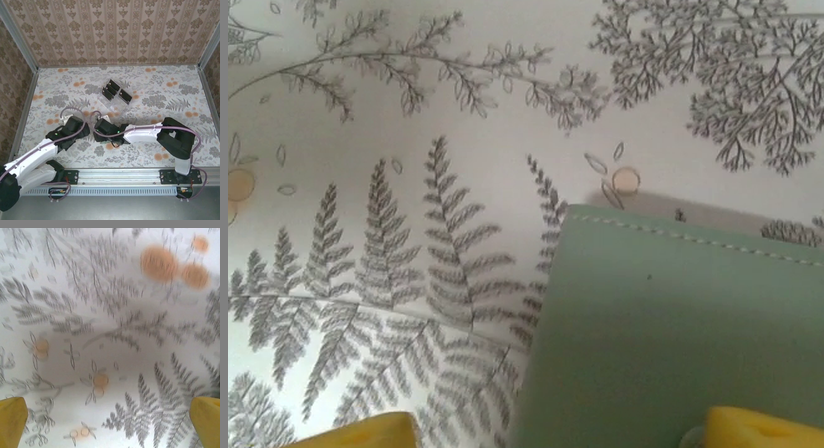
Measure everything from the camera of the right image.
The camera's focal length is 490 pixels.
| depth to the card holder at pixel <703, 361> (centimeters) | 9.8 |
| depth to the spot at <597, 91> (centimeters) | 13.4 |
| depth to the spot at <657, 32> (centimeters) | 13.3 |
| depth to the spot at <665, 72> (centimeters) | 13.0 |
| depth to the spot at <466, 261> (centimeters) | 13.5 |
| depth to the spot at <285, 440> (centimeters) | 14.0 |
